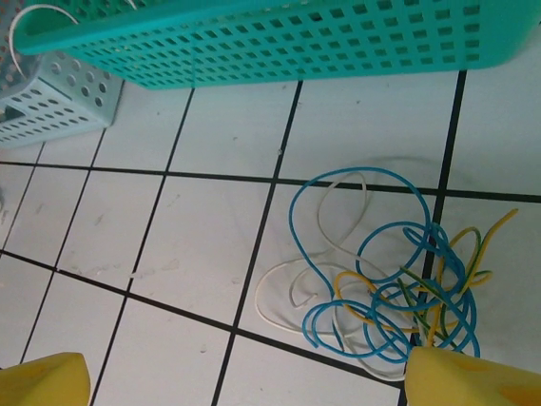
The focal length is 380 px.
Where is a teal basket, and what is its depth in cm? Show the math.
Location: (165, 43)
Edges: (17, 44), (521, 44)
Size in the image = 521 - 17 = 504 px
Real size ≈ 30.6 cm
Distance = focal length · real size / size in the image = 380 · 30.6 / 504 = 23.1 cm
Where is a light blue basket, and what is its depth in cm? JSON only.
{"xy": [67, 97], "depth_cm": 31.2}
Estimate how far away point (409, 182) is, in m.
0.204
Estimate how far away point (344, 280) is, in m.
0.208
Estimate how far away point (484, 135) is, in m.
0.193
